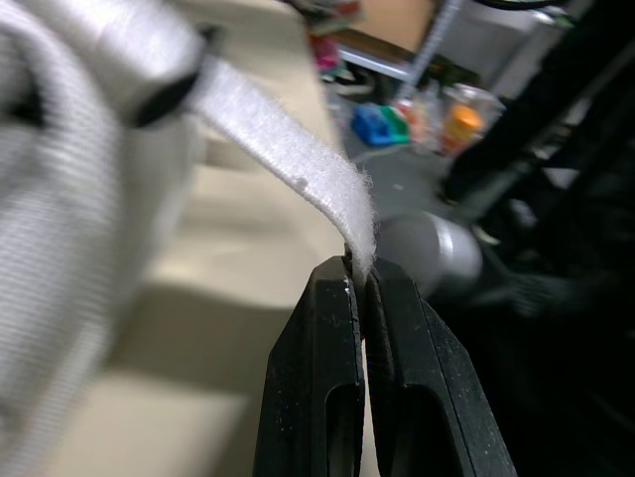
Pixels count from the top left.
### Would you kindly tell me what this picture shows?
A black gripper pinches the end of a pale strip above a beige surface, with a blurry, cluttered floor in the background.

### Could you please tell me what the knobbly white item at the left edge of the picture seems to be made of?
It seems to be made of woven or knitted fabric.

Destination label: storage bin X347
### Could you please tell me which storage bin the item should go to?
It should go to storage bin X347.

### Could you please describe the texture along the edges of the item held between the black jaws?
Fuzzy, with fine loose fibres

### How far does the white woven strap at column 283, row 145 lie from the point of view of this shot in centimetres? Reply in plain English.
I'd say 7.3 cm.

